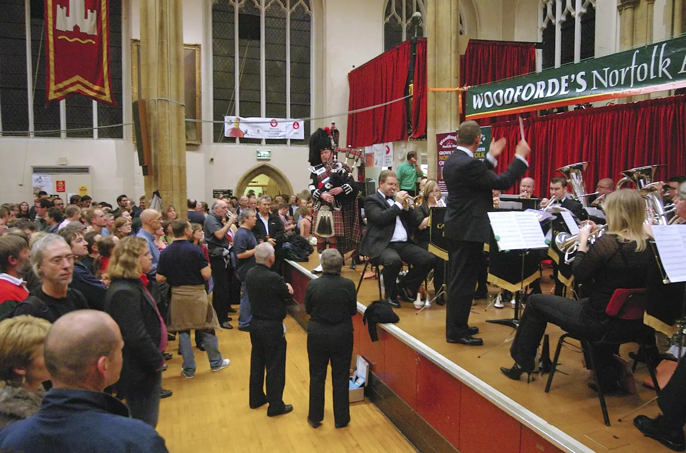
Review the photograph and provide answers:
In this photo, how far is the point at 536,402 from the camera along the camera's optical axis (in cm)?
296

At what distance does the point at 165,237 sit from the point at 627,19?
961cm

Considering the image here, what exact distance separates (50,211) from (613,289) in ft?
21.2

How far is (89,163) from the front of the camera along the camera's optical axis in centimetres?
1350

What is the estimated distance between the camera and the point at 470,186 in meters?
3.71

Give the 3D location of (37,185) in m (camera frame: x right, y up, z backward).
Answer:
(-7.99, 1.08, -13.02)

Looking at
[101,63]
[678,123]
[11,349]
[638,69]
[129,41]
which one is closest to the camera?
[11,349]

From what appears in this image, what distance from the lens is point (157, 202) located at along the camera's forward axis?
9.61 m

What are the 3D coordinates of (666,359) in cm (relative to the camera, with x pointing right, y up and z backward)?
(211, -87, -324)

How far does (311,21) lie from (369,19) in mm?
1796

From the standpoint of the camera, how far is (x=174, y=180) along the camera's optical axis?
396 inches

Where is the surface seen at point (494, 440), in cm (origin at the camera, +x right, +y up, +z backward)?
(91, -128, -298)

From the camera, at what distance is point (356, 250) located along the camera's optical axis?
23.3ft

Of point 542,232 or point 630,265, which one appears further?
point 542,232

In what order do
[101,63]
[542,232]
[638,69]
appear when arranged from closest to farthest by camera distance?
[542,232]
[638,69]
[101,63]

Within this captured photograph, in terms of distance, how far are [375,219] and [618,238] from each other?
286 cm

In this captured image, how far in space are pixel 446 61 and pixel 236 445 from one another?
8.30m

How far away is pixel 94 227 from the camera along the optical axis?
5484 millimetres

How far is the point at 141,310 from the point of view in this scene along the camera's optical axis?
3.05 meters

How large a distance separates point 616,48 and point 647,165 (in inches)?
156

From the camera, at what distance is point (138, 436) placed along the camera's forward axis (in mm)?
1353

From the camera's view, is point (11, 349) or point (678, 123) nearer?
point (11, 349)
